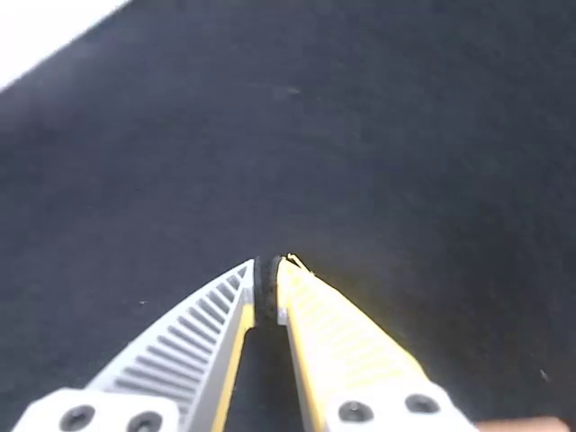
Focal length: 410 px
farther of pixel column 402, row 28 and pixel column 156, row 380 = pixel column 402, row 28
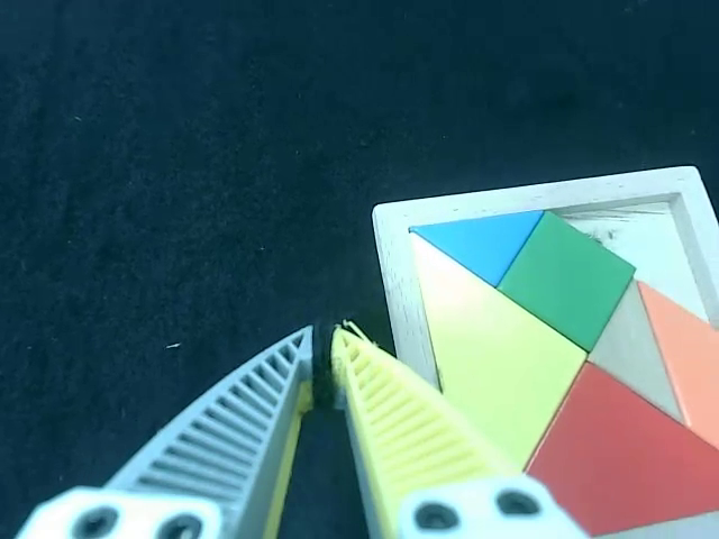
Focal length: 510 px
farther of pixel column 576, row 137 and pixel column 713, row 416 = pixel column 576, row 137
